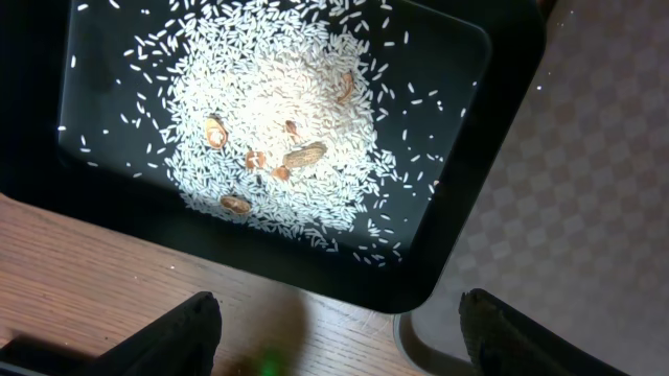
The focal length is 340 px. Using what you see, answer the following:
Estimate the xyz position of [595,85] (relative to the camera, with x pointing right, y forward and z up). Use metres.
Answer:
(0.157, 0.203, 0.063)

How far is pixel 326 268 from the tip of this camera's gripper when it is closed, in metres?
0.135

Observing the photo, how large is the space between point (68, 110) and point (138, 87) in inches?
2.02

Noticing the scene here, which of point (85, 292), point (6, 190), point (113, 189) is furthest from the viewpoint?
point (85, 292)

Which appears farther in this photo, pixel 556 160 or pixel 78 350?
pixel 78 350

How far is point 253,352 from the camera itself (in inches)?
10.54

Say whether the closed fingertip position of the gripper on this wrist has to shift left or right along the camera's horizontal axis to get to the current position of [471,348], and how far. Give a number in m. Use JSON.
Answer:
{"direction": "right", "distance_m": 0.037}

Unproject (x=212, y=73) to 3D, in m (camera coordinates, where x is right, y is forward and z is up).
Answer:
(-0.076, 0.207, 0.071)

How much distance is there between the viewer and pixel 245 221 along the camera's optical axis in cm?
23.4

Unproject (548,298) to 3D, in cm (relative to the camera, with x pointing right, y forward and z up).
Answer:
(15.3, 24.3, -7.9)

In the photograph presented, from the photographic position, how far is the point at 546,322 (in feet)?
0.815

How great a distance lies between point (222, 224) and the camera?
0.233 meters

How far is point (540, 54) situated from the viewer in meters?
0.166

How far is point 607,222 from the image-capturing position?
226 millimetres

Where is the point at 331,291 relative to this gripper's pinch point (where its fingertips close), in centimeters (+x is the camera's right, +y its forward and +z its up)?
(-0.2, 11.1, -2.9)

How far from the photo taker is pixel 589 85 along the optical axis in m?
0.204

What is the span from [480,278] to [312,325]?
0.129 meters

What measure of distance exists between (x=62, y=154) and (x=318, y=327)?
0.216 metres

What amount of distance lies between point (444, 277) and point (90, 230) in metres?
0.257

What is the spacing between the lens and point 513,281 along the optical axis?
9.46 inches

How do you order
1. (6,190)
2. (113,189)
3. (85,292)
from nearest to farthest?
(6,190) → (113,189) → (85,292)

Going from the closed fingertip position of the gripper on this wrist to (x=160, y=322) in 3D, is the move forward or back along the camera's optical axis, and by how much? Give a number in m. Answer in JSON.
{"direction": "back", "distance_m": 0.022}

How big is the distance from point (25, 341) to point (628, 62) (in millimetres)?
474

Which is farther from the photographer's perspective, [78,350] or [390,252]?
[78,350]

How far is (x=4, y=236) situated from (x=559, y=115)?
0.392m

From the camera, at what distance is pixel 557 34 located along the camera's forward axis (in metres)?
0.197

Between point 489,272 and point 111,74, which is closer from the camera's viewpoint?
point 111,74
